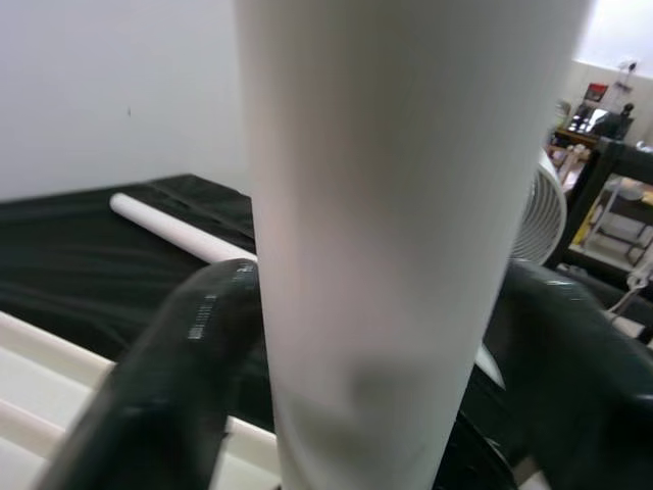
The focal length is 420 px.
Would you say the spot at pixel (416, 361) lies more than 2.8 centimetres from where the camera is? Return a boolean.
=> true
How far off is the spot at pixel (403, 475) from whoever took this picture? Give it in centimeters. Leave out the unit.
=> 8.0
I'd like the distance from the camera to the spot at pixel (421, 333). Give it in centimeters. Leave out the unit.
=> 6.0
Please verify whether the lens is less than 4 centimetres from the spot at pixel (379, 401). Return a boolean.
=> false
the depth at the spot at pixel (419, 344)? Give it in centimeters. Leave out the unit.
=> 6.1
